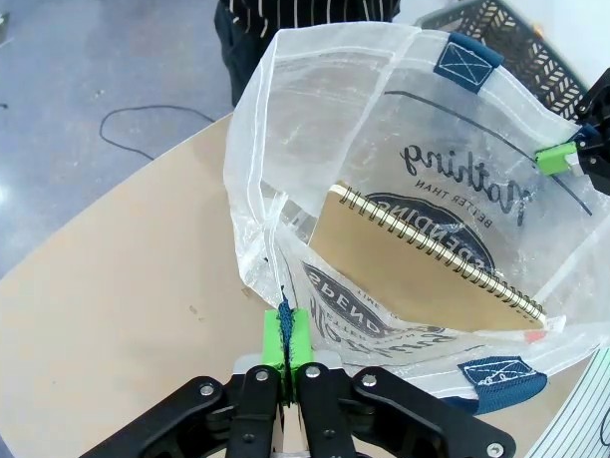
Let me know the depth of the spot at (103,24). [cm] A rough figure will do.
approx. 160 cm
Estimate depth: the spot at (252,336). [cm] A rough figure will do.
approx. 36 cm
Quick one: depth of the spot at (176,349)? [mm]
approx. 344 mm
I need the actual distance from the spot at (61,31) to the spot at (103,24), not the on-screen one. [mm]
approx. 298 mm
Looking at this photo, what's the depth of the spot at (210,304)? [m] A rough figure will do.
approx. 0.36 m
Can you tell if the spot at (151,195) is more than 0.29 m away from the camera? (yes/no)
yes
